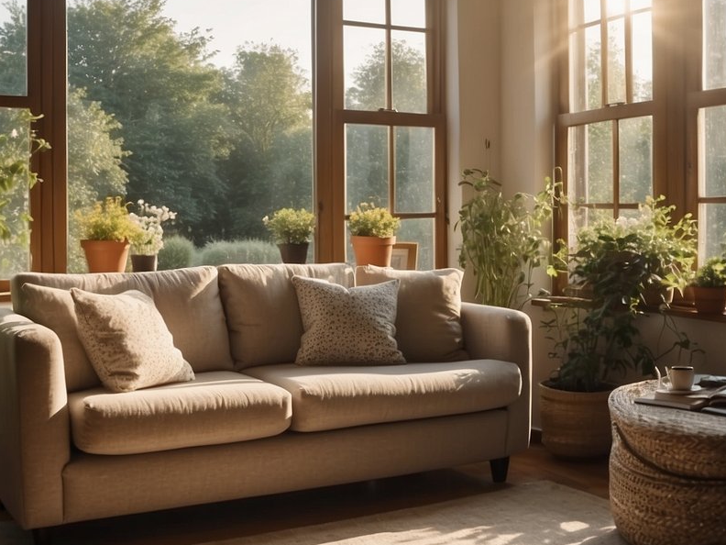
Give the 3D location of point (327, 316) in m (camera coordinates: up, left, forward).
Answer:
(-0.19, 0.15, 3.93)

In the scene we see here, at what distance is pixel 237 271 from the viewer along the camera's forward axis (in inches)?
159

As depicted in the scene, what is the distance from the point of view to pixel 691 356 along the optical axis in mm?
4212

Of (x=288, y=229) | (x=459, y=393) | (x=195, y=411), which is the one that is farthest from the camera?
(x=288, y=229)

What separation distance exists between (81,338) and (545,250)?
2.63 metres

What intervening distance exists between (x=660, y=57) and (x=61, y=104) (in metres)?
2.91

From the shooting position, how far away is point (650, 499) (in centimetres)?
298

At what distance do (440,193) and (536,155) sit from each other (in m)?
0.59

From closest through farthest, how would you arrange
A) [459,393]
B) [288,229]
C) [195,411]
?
[195,411], [459,393], [288,229]

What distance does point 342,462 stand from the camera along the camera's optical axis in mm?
3476

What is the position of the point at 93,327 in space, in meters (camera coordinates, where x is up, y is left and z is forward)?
(-0.20, 1.00, 3.31)

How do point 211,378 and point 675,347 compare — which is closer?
point 211,378

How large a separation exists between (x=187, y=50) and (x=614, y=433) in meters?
2.81

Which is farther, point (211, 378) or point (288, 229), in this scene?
point (288, 229)

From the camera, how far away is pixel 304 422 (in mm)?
3359

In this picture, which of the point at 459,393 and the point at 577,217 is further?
the point at 577,217

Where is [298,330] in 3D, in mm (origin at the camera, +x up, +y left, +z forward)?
(-262, 292, 4049)

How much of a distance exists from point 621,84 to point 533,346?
4.81 ft

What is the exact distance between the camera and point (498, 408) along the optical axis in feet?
12.8

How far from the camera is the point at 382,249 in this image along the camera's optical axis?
477 cm

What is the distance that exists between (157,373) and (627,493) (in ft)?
5.65

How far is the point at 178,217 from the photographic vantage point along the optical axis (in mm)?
4567

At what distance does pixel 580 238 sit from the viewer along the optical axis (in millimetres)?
4415
